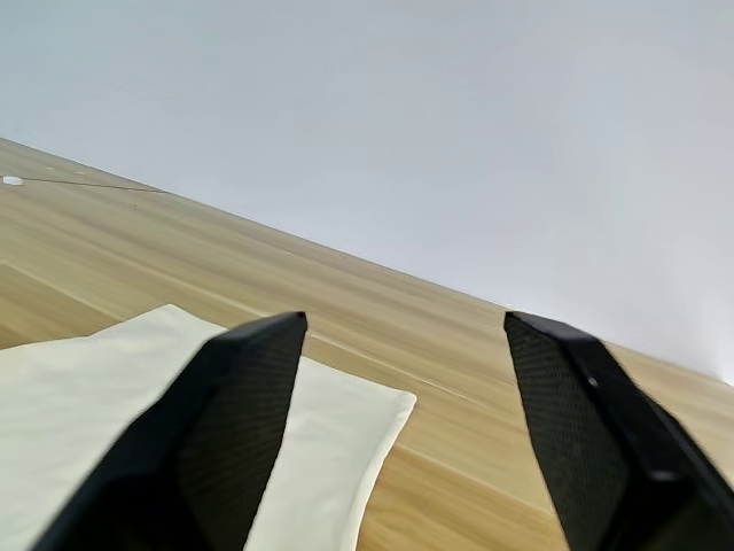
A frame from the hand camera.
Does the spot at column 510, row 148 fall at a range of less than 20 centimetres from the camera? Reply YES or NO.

NO

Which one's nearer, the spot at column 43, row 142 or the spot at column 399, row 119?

The spot at column 399, row 119, by the look of it.

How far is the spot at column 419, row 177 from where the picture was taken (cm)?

It's 57.7 centimetres away.

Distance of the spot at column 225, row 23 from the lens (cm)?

58.5 centimetres.

